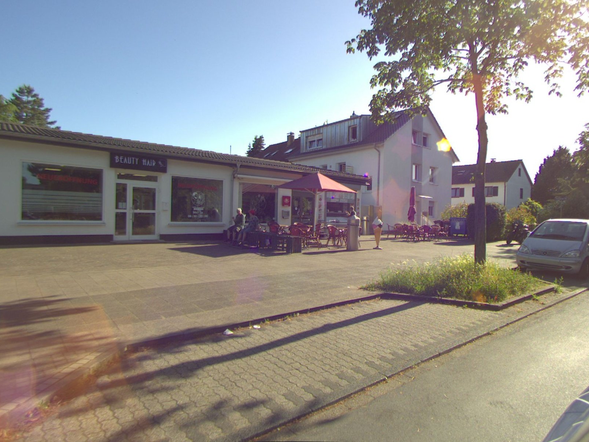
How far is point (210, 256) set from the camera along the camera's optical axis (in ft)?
35.0

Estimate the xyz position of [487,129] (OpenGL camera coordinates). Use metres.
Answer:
(4.30, 1.97, -8.10)

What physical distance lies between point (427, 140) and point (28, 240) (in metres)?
27.9

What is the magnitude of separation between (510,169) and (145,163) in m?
46.5

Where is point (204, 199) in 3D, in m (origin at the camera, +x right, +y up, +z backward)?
(-3.75, 0.88, -15.24)

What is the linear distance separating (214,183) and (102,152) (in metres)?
5.04

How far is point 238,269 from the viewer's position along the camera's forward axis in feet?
28.5

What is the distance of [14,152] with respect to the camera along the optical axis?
11.2 metres

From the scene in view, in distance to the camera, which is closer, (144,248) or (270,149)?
(144,248)

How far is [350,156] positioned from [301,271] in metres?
21.5

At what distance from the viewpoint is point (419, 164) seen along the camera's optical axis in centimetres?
2940

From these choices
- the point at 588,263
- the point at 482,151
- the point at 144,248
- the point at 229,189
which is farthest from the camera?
the point at 229,189

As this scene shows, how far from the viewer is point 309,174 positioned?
608 inches

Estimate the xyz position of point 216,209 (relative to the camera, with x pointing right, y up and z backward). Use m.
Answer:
(-3.55, 0.51, -16.65)

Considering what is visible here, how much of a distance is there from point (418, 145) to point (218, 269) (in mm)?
24129

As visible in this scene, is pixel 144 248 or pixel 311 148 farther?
pixel 311 148

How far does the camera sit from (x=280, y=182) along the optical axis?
17673 mm

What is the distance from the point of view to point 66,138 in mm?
11624

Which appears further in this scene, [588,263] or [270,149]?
[270,149]

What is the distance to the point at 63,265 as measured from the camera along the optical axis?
8.51m

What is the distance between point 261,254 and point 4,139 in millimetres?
8464

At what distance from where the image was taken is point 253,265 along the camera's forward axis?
9.31 meters

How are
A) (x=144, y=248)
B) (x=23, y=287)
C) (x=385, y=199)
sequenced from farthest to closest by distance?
(x=385, y=199) > (x=144, y=248) > (x=23, y=287)
